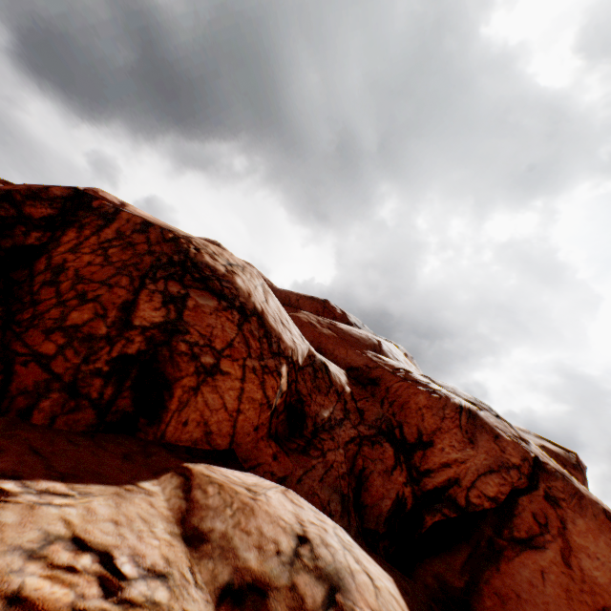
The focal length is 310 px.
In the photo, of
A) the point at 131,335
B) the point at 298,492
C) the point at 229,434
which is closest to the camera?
the point at 131,335

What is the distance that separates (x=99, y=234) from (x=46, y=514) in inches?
272

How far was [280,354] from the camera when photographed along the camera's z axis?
1024 centimetres

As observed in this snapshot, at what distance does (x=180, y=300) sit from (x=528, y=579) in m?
16.5

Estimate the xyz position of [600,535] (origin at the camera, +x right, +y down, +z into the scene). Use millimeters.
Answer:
(12232, 9535, 12688)

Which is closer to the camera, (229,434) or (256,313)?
(229,434)

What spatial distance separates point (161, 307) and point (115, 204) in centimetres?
440

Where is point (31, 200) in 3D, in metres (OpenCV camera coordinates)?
(-7.73, -2.95, 8.63)

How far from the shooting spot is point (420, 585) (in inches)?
471

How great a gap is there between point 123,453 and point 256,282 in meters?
7.02

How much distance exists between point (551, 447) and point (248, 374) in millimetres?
25094

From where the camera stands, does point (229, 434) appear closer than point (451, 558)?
Yes

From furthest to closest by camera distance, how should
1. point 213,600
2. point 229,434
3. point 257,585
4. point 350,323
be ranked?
point 350,323 > point 229,434 > point 257,585 > point 213,600

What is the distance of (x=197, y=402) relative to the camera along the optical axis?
320 inches

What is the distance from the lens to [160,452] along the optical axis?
277 inches

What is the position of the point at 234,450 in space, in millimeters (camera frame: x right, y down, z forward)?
(-2057, 4183, 8836)

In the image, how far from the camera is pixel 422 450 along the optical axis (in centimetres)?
1273

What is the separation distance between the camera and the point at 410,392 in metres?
14.2

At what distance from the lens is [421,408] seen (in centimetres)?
1345

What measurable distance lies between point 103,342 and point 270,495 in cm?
515

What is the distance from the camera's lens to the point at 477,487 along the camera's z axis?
41.0 ft

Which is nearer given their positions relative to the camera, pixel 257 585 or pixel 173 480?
pixel 257 585

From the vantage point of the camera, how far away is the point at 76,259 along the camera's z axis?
26.5 ft
